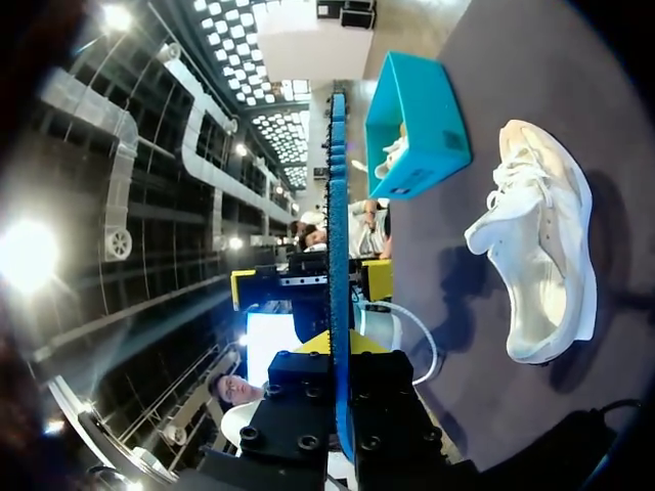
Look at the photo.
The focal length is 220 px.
| distance camera to pixel (276, 127) | 6.66 m |
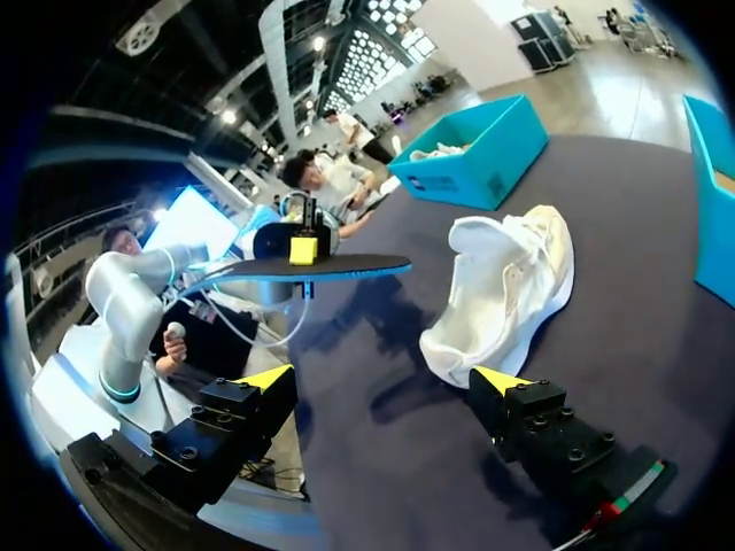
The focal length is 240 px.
| distance camera to pixel (246, 103) | 4.73 m |
